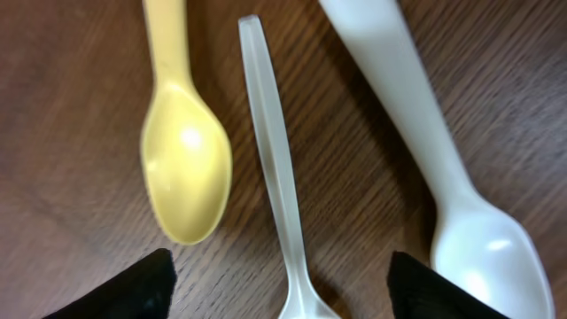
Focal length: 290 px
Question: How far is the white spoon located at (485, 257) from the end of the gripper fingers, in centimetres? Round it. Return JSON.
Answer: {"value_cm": 7}

